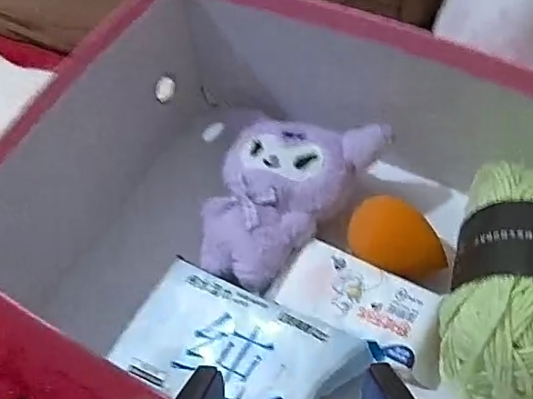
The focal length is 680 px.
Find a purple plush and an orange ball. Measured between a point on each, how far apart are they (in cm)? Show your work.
Purple plush: at (289, 176), depth ~ 35.6 cm
Orange ball: at (390, 234), depth ~ 34.0 cm
Offset across the image ~ 5.9 cm
Depth offset = 35.6 - 34.0 = 1.6 cm
Distance = sqrt(offset across the image**2 + depth offset**2) = sqrt(5.9**2 + 1.6**2) = 6.1 cm
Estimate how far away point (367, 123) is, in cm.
38.0
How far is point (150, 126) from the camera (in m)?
0.404
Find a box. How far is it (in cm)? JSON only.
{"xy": [102, 176], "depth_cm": 37.8}
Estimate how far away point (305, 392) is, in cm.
29.6
